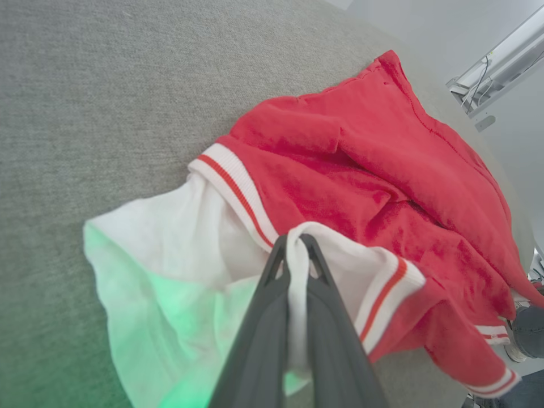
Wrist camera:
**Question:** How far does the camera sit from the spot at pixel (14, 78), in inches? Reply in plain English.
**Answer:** In this image, the depth of the spot at pixel (14, 78) is roughly 4.3 in.

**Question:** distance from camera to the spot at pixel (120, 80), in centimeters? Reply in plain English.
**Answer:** The estimated depth of the spot at pixel (120, 80) from the camera is 13.1 cm.

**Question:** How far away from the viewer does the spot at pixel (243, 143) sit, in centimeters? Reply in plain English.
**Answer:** The spot at pixel (243, 143) is at a depth of 12.4 cm.

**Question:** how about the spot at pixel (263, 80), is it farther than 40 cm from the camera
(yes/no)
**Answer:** no

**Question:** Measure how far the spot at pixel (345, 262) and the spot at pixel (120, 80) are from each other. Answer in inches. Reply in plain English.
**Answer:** The spot at pixel (345, 262) and the spot at pixel (120, 80) are 5.0 in apart.

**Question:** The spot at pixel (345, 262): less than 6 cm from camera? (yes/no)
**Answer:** no

